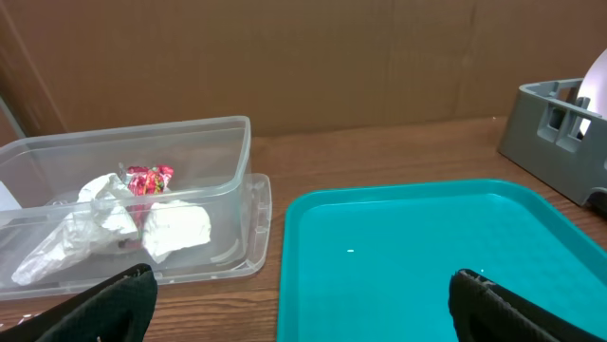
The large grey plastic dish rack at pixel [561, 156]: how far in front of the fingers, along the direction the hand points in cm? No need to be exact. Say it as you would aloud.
Twenty-eight centimetres
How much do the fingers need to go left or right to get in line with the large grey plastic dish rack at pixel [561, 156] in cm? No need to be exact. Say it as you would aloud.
Thirty-two centimetres to the right
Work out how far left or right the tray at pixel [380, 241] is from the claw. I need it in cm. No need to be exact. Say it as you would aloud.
Eight centimetres to the right
